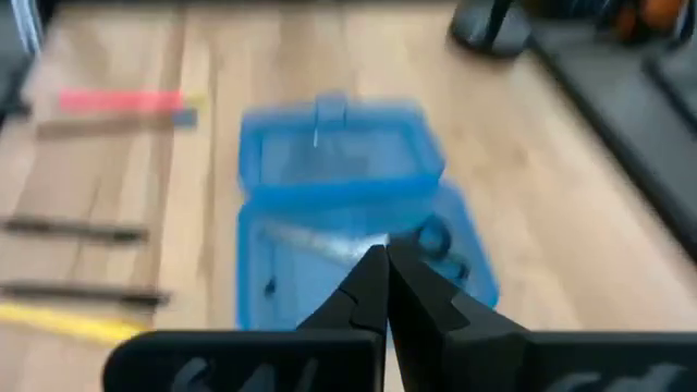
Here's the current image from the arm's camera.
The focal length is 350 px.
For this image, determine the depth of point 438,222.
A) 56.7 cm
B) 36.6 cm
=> B
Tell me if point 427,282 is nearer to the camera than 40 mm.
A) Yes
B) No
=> B
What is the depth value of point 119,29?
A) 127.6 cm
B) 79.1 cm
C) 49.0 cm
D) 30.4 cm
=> C
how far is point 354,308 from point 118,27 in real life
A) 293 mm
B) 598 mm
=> B
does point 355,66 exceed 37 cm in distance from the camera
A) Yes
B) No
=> A
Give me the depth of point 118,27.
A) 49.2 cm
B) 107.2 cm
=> A
